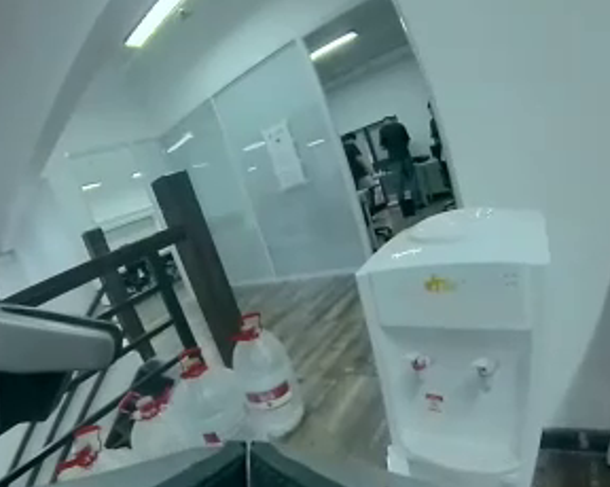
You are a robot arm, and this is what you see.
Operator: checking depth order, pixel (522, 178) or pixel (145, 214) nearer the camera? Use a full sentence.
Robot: The nearer to the camera, of pixel (522, 178) and pixel (145, 214), is pixel (522, 178).
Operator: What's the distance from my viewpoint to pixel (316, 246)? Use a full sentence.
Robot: The range from the camera to pixel (316, 246) is 11 ft.
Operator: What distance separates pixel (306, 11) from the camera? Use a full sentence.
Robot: Measured from the camera, pixel (306, 11) is 9 ft away.
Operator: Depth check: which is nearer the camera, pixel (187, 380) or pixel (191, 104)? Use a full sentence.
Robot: Weighing pixel (187, 380) against pixel (191, 104) for camera distance, the nearer is pixel (187, 380).
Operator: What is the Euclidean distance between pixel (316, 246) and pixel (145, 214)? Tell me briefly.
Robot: Straight-line distance, pixel (316, 246) to pixel (145, 214): 7 ft.
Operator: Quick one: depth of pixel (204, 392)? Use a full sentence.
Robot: Seen from the camera, pixel (204, 392) lies at a depth of 4 ft.
